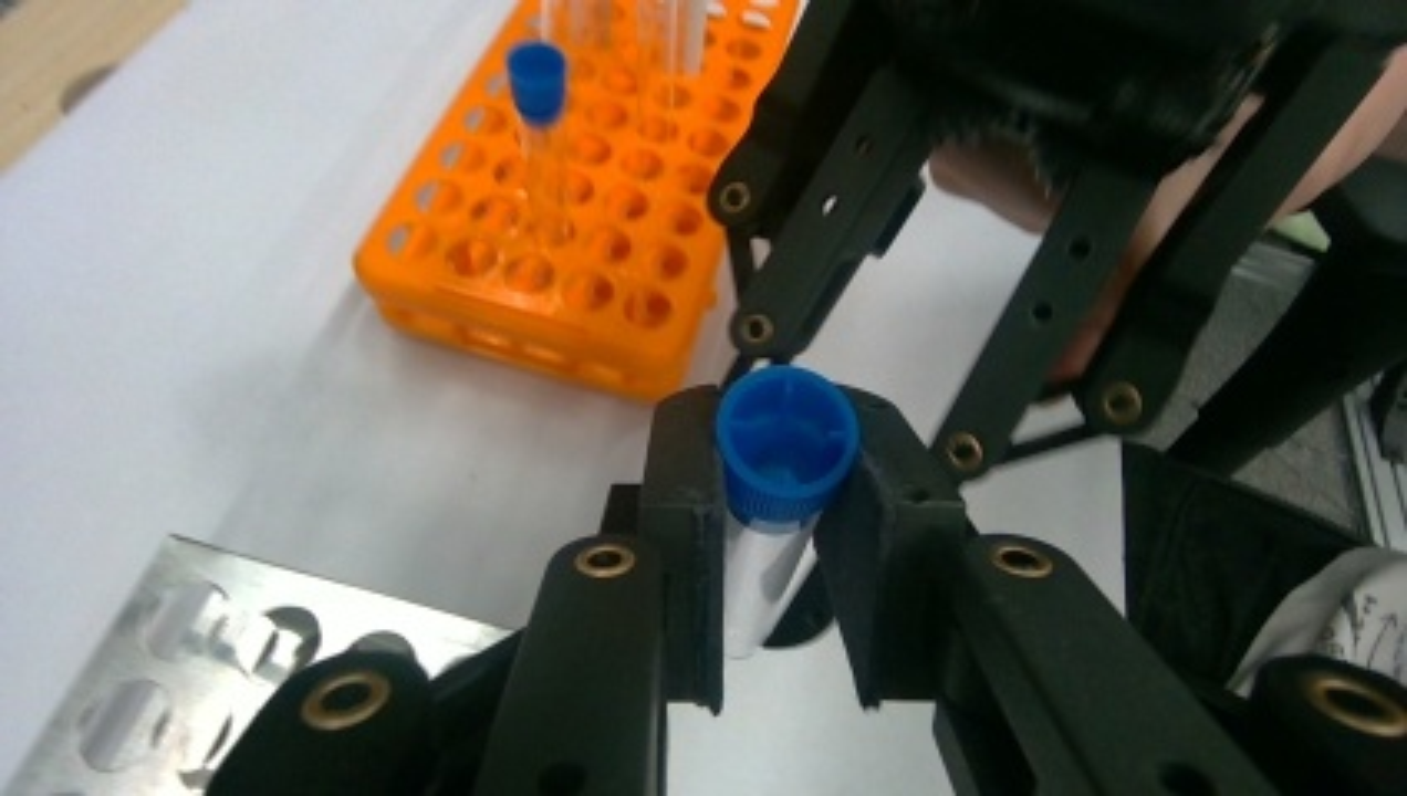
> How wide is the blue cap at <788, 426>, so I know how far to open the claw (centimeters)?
1.6
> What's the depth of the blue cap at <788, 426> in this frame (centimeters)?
8.1
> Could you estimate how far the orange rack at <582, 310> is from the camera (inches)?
10.0
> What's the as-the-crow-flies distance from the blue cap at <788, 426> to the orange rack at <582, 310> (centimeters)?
18.4
